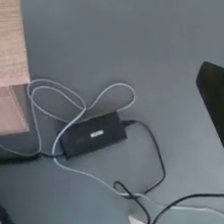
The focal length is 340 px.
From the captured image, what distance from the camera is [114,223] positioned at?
1069 millimetres

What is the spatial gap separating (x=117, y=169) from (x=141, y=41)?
1.491ft

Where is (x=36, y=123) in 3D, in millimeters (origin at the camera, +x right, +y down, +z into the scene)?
(-249, 36, 1069)

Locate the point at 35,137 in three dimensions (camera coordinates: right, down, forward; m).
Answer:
(-0.250, 0.082, 1.059)

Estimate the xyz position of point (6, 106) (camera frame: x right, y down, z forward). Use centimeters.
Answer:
(-18.5, -0.9, 56.3)

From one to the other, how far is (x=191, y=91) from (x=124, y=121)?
0.847 feet

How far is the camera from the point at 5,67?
35.7cm

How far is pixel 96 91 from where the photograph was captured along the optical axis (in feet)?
3.75

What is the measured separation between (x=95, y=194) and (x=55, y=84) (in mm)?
380

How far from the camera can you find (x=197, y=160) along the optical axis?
116.3 centimetres

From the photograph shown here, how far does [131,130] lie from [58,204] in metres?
0.33

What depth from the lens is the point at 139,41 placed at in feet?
3.98

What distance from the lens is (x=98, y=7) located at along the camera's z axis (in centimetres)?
120.7

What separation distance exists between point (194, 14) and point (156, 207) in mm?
687

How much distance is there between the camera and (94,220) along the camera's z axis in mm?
1059

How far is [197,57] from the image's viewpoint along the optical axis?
1.24 m

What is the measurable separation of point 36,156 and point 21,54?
73.1 centimetres

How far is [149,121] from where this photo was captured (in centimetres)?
115.9
